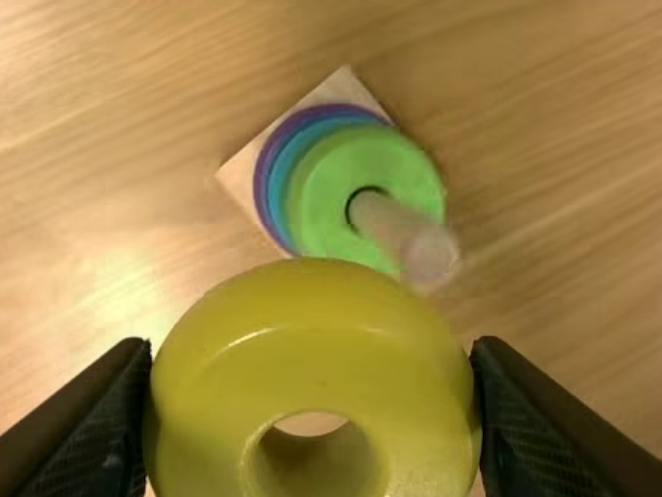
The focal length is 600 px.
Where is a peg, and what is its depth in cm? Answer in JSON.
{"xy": [423, 249], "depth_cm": 13.0}
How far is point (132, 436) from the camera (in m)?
0.069
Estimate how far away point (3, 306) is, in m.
0.305
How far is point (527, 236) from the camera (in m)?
0.328
